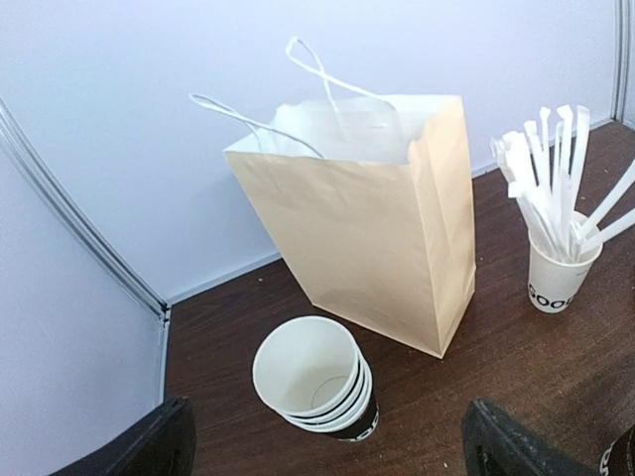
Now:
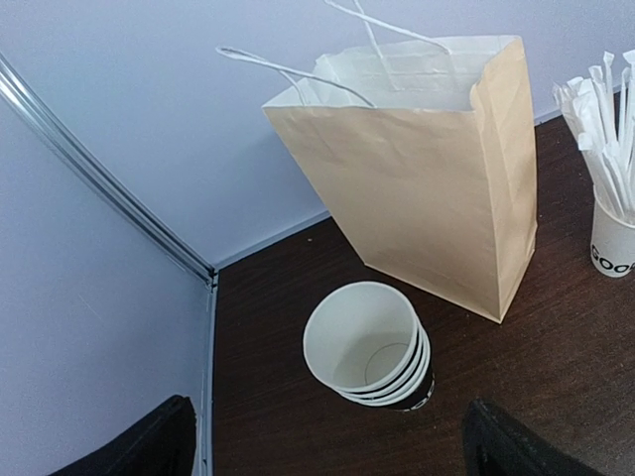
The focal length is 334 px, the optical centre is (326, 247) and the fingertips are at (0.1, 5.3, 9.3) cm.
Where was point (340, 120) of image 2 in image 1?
[292, 168]
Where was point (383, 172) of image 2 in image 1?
[330, 216]
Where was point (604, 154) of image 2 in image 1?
[533, 200]
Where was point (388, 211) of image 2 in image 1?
[334, 253]
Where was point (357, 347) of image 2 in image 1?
[304, 378]
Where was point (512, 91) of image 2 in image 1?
[450, 146]
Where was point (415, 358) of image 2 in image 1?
[357, 386]
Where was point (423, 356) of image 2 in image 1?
[365, 385]
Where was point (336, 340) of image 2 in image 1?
[284, 370]
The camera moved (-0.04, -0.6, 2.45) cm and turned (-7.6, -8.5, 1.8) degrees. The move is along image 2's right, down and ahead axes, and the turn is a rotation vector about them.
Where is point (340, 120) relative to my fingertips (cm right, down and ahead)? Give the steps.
Match in image 1: (292, 168)
Lens distortion: small
Corrected for the turn = (292, 168) rotated by (7.6, 8.5, -1.8) degrees = (338, 120)
Parallax in x = 338 - 340 = -2 px, too small to triangulate
Depth ≈ 23.1 cm
Right of the camera ≈ 1.0 cm
Down from the camera ≈ -9.3 cm
Offset = (right, down, depth) - fingertips = (1.0, -9.3, 23.1) - (0.1, 5.3, 9.3) = (0.9, -14.6, 13.8) cm
Between the fingers? no
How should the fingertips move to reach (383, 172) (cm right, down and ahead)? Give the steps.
Match in image 1: (330, 216)
Lens distortion: small
Corrected for the turn = (330, 216) rotated by (7.6, 8.5, -1.8) degrees = (379, 169)
Parallax in x = 379 - 383 = -4 px, too small to triangulate
Depth ≈ 25.6 cm
Right of the camera ≈ 4.5 cm
Down from the camera ≈ -6.0 cm
Offset = (right, down, depth) - fingertips = (4.5, -6.0, 25.6) - (0.1, 5.3, 9.3) = (4.4, -11.3, 16.3) cm
Between the fingers? no
